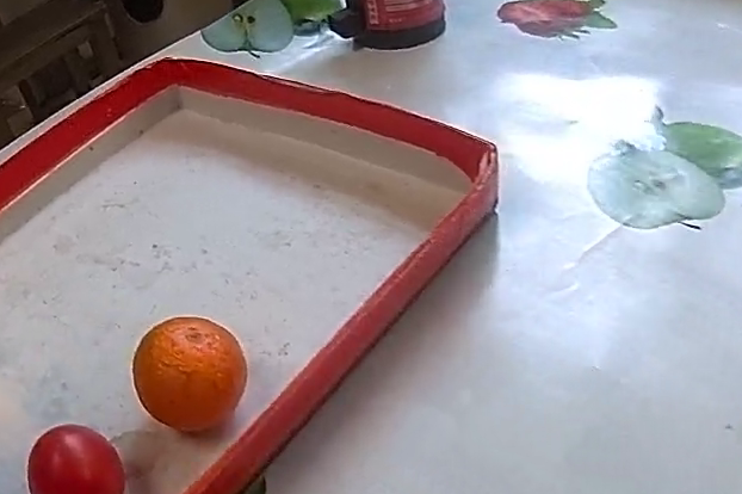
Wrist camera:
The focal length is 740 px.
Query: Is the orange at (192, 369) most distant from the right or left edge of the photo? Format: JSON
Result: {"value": "right"}
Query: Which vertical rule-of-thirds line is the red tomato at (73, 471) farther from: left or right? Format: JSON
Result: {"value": "right"}
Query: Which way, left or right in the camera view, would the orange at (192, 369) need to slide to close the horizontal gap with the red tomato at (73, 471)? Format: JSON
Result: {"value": "left"}
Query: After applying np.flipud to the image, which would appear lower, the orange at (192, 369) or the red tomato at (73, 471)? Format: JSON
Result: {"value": "the orange"}
